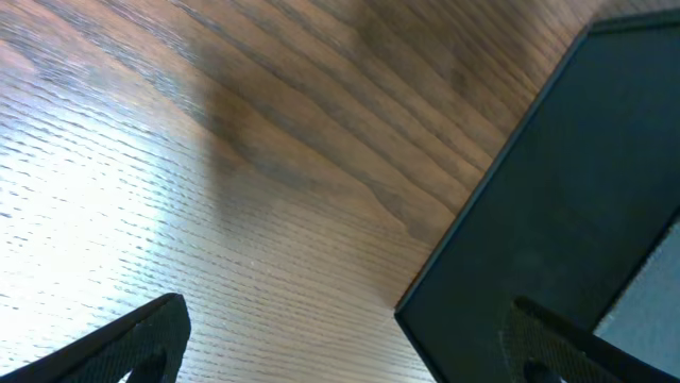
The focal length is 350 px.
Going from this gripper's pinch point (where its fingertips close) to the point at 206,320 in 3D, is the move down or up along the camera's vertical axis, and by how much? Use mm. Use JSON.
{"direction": "down", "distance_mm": 26}

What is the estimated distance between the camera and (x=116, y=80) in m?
0.12

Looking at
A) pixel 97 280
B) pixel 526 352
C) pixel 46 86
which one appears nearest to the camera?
pixel 526 352

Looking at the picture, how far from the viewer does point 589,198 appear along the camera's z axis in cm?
13.5

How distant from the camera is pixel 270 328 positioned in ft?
0.56

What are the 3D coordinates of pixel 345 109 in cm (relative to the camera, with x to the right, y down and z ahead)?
(0.2, -3.6, 14.9)

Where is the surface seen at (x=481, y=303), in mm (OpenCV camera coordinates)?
(62, 50, 153)

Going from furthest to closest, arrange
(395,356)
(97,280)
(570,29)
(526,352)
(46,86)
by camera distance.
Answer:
1. (395,356)
2. (570,29)
3. (97,280)
4. (46,86)
5. (526,352)

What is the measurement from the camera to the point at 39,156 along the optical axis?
0.397 ft

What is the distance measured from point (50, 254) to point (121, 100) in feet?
0.22

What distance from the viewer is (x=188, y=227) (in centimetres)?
14.4

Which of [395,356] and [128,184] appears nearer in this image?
[128,184]

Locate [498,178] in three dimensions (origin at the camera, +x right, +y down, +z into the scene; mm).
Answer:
(80, -7, 177)

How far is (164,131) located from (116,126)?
0.052ft

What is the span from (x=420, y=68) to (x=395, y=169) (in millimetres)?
47

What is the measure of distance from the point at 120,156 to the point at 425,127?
129mm

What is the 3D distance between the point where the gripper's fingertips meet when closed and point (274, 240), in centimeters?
7.1

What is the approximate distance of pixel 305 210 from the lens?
15.8cm

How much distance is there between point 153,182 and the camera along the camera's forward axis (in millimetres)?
135

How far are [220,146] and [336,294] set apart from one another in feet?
0.30

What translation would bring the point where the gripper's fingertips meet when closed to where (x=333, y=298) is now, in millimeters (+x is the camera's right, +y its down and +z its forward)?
(-4, 21, 82)

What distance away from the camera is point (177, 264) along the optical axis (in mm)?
148

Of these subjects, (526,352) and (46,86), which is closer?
(526,352)

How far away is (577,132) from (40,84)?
20.9cm

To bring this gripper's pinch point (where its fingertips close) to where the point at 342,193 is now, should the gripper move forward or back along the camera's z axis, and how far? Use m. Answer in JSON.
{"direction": "forward", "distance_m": 0.066}

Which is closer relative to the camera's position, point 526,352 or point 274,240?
point 526,352

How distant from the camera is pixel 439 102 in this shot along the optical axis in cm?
16.2
